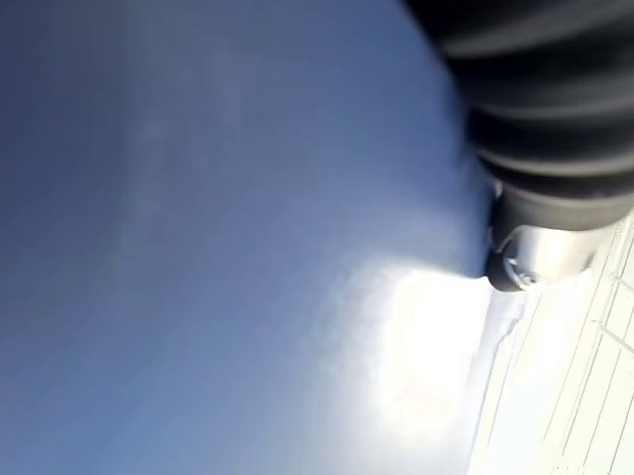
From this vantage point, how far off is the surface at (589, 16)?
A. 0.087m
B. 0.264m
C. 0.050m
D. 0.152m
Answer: A. 0.087m
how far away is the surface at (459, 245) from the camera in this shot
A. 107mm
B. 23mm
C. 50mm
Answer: A. 107mm
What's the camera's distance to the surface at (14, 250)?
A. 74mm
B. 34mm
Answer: A. 74mm
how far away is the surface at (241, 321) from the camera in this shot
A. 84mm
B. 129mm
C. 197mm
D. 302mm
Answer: A. 84mm
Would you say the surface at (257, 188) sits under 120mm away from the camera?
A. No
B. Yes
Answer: B. Yes
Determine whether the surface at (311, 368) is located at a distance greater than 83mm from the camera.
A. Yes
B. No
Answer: A. Yes
